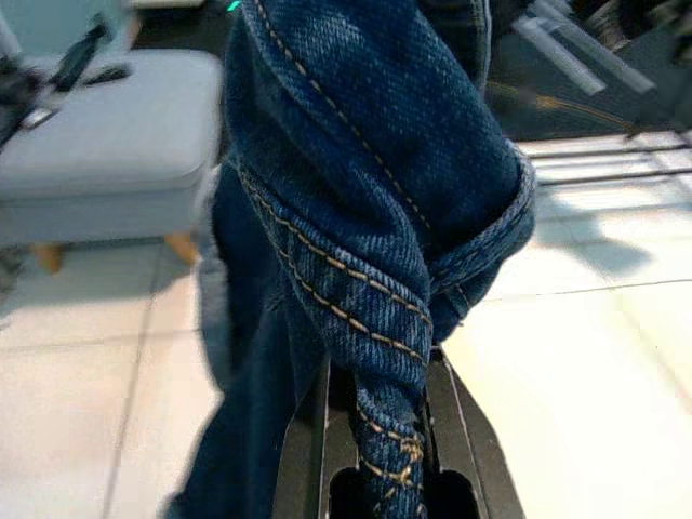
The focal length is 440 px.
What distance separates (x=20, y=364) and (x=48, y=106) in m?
0.55

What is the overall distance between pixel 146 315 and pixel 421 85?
1.06 meters

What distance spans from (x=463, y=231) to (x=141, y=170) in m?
0.89

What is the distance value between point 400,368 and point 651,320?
1.17m

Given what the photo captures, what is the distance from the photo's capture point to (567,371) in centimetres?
94.1

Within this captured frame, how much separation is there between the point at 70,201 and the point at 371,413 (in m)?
0.99

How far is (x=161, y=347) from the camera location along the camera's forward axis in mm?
956

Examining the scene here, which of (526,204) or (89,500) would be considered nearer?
(526,204)

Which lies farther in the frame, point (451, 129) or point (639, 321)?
point (639, 321)

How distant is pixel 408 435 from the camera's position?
0.07 m

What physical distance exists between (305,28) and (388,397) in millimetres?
64

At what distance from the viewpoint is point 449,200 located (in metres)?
0.09

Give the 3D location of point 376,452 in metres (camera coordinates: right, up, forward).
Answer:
(0.004, -0.030, 0.067)

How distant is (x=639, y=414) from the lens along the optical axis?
2.840 feet

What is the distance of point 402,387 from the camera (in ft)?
0.24

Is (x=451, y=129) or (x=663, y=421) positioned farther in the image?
(x=663, y=421)

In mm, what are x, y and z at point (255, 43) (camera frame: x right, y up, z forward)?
(-17, 39, 80)

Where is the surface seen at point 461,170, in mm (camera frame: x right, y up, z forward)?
(21, 17, 83)

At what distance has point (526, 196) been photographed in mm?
88

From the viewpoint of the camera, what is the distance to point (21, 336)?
962mm

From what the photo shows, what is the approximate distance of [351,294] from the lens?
74 mm
